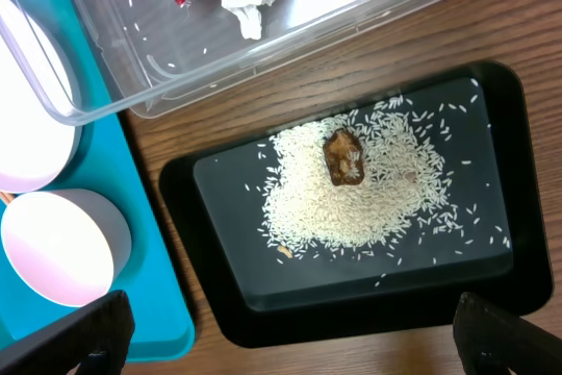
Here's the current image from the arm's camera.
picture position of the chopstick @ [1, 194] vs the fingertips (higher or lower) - Higher.
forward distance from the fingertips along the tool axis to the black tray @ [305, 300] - 181 mm.
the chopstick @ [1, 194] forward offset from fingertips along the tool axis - 249 mm.
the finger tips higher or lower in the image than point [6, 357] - Higher.
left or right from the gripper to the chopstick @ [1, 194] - Left.
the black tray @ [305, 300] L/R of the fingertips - Right.
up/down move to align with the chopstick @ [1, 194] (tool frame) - Down: 86 mm.
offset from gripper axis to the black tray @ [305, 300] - Right: 12 mm and down: 166 mm.
